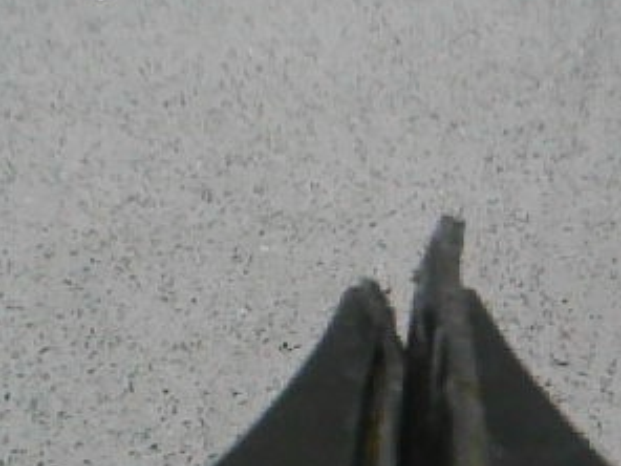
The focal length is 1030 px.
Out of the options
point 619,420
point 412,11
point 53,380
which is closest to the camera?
point 619,420

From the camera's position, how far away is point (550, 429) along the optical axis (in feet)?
0.288

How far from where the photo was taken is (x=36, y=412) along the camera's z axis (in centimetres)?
33.7

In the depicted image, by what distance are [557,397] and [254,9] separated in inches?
10.16

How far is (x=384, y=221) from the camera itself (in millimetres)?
384

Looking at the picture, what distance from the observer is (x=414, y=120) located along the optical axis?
42.5 centimetres

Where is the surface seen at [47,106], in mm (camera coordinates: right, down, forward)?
(-112, -55, 452)

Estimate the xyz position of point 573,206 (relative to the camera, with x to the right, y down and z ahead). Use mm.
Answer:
(99, -9, 381)

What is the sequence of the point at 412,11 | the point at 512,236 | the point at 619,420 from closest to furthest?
the point at 619,420 < the point at 512,236 < the point at 412,11

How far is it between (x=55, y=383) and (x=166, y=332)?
0.121ft

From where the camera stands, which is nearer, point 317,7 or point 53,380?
point 53,380

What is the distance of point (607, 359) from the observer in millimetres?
329

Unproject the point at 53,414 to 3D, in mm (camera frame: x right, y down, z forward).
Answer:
(-78, 55, 336)

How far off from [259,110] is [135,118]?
5.1 cm

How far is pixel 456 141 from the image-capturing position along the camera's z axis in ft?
1.359

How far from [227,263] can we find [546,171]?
0.420 ft

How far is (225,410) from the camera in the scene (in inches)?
12.99

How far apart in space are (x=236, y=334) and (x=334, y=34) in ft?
0.592

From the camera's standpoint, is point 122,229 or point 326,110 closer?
point 122,229

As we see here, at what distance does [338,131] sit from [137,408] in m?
0.146

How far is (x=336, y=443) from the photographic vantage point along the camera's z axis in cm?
8.5

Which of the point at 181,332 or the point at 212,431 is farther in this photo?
the point at 181,332

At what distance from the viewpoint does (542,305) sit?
0.348 m
